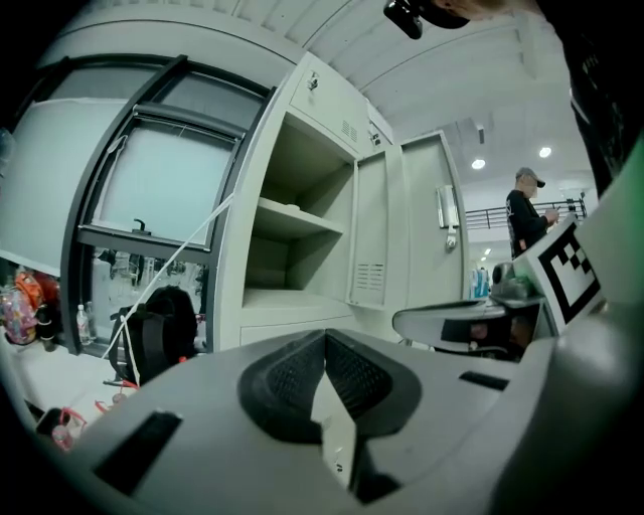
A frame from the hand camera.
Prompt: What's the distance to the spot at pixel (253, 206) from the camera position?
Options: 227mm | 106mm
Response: 227mm

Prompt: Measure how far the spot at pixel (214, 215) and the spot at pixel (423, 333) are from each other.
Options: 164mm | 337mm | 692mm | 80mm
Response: 692mm

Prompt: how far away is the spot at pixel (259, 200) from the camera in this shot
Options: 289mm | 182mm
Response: 289mm

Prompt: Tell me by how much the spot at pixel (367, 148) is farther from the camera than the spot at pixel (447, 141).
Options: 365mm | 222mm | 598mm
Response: 222mm

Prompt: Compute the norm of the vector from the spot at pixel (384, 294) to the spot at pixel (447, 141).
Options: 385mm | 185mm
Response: 385mm

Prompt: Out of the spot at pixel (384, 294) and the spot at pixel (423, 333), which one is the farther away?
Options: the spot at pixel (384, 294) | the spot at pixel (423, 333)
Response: the spot at pixel (384, 294)

